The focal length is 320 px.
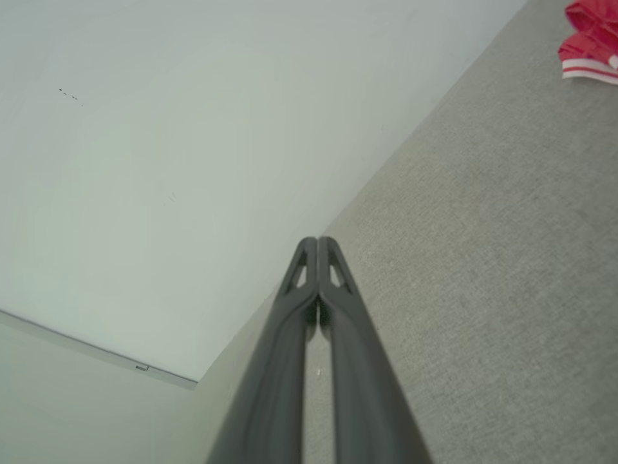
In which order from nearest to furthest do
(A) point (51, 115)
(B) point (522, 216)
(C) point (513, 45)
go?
1. (B) point (522, 216)
2. (C) point (513, 45)
3. (A) point (51, 115)

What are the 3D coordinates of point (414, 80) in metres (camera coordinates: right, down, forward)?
(0.189, -0.273, 0.557)

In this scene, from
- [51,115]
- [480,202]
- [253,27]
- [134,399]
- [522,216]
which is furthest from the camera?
[134,399]

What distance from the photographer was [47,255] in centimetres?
78.8

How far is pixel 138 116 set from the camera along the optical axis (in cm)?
60.3

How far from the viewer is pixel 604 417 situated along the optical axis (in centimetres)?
12.5

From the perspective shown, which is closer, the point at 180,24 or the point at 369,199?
the point at 369,199

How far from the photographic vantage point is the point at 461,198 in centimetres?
25.0

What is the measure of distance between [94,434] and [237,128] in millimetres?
979

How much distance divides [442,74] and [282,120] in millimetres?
301

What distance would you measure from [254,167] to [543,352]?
580 millimetres

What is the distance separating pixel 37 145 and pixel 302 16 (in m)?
0.595

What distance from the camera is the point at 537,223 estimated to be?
187mm

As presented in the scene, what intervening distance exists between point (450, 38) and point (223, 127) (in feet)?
1.431

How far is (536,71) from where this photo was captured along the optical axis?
0.823 feet

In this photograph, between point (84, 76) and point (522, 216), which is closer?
point (522, 216)

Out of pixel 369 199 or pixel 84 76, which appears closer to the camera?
pixel 369 199

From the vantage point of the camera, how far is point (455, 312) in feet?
0.672

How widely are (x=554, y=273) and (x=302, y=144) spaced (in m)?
0.516

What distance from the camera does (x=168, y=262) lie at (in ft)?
2.584

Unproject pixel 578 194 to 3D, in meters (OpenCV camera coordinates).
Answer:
(0.156, -0.022, 0.175)

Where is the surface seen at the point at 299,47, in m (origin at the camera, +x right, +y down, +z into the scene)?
(-0.018, -0.318, 0.534)

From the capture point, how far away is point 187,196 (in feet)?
2.258
